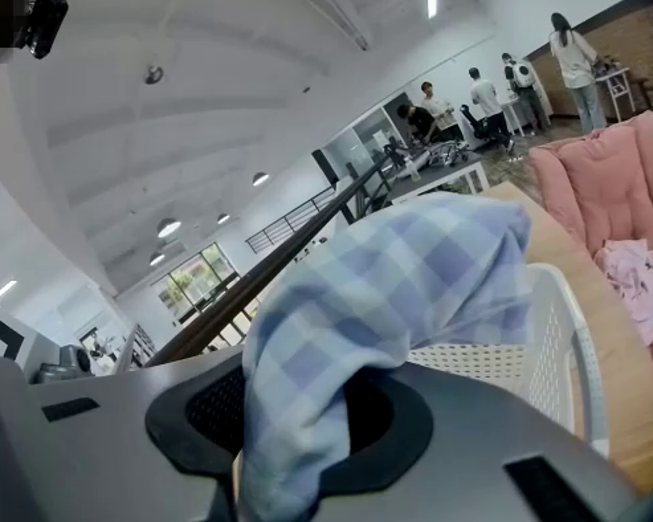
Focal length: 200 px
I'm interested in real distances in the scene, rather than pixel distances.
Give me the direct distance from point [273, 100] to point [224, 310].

About 5019 mm.

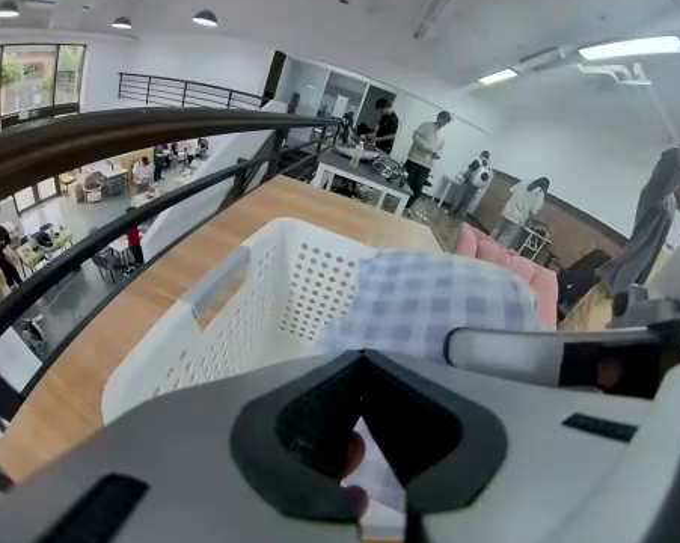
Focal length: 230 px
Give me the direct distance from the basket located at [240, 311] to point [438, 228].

About 3954 mm.

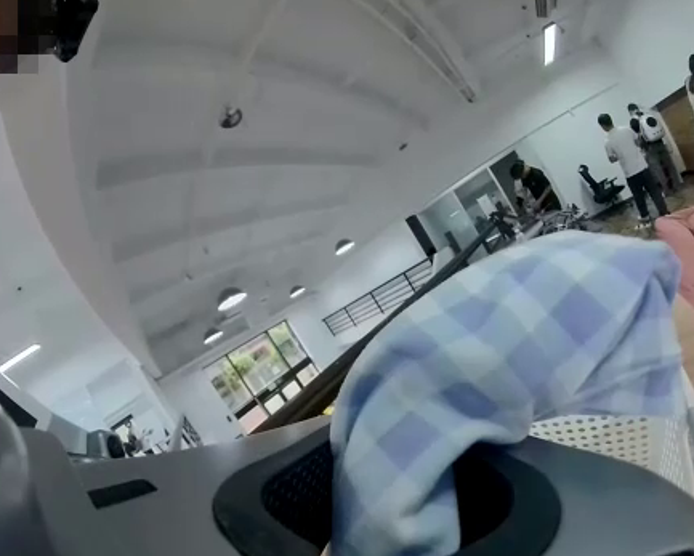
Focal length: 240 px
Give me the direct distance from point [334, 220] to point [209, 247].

About 3175 mm.

